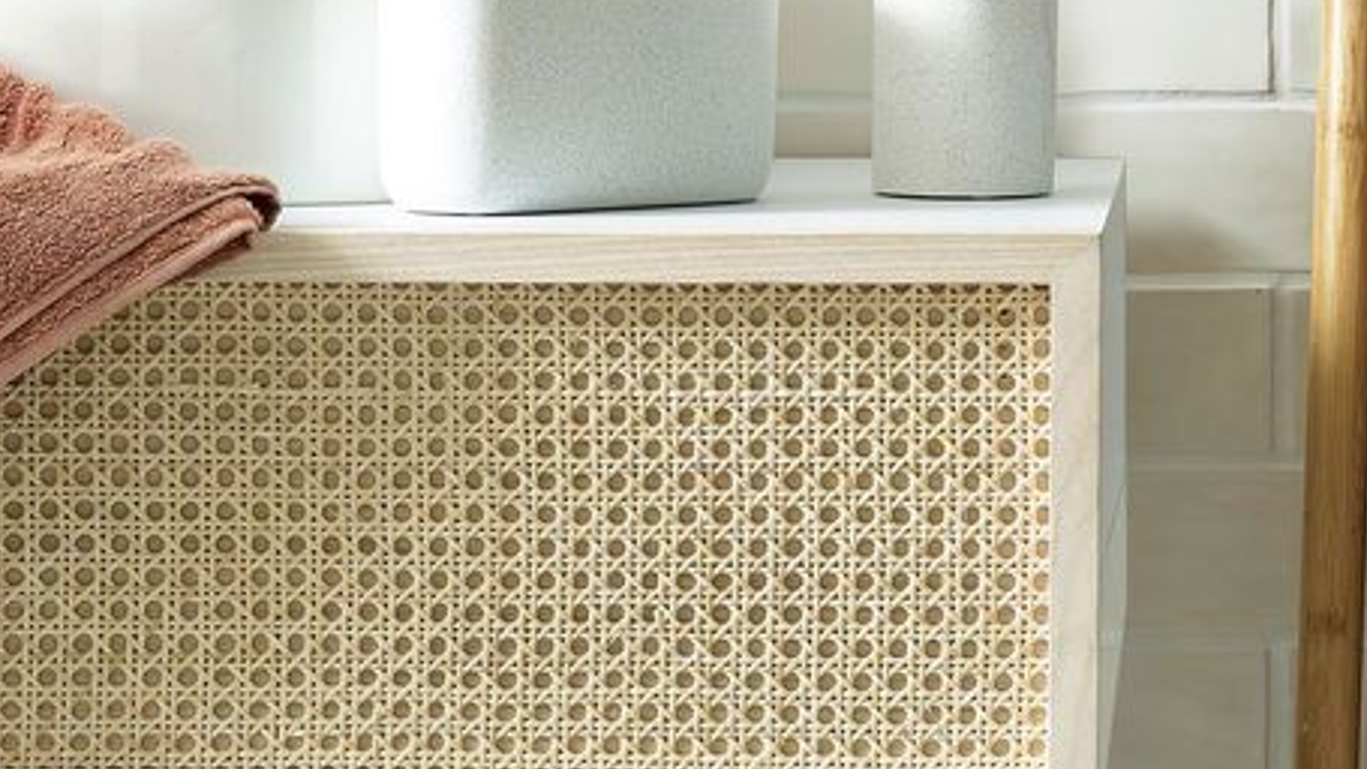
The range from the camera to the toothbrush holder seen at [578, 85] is 4.6 feet.
